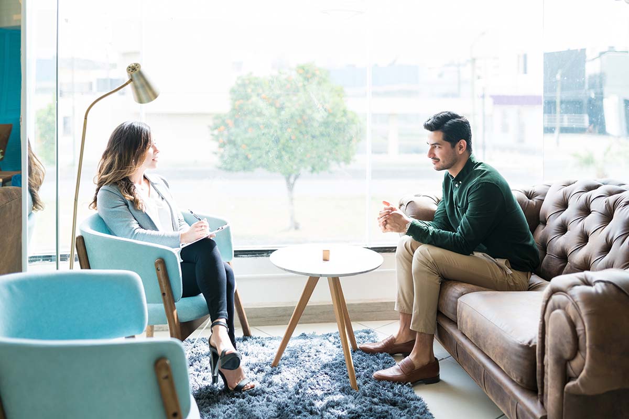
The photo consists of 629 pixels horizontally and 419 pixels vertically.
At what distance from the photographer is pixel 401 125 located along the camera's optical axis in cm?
389

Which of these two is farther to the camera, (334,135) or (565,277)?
(334,135)

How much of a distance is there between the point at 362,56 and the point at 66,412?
3.02m

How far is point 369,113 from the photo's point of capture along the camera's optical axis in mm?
3820

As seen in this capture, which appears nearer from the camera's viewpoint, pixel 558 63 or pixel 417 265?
pixel 417 265

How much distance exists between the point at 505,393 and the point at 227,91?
251cm

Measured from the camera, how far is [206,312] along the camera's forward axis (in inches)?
104

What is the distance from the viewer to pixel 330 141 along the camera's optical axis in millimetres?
3873

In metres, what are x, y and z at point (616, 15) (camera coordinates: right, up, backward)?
(1.92, 1.23, -3.62)

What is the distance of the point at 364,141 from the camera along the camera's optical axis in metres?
3.86

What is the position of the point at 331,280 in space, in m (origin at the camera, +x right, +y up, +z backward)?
(0.08, -0.34, -2.75)

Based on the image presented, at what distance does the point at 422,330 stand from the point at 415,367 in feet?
0.59

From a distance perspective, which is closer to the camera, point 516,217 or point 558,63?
point 516,217

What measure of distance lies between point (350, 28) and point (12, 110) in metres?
2.16

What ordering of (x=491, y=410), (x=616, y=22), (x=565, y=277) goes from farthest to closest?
(x=616, y=22) → (x=491, y=410) → (x=565, y=277)

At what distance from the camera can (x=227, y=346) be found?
2520 millimetres

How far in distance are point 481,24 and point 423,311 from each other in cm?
219

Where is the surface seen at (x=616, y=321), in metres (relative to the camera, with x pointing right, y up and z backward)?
(0.91, -0.34, -1.71)

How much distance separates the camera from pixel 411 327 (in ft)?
9.13

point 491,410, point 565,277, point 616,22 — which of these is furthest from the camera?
point 616,22

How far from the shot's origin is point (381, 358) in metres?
2.99

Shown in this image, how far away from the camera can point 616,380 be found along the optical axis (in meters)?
1.75

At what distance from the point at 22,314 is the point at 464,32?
329 cm
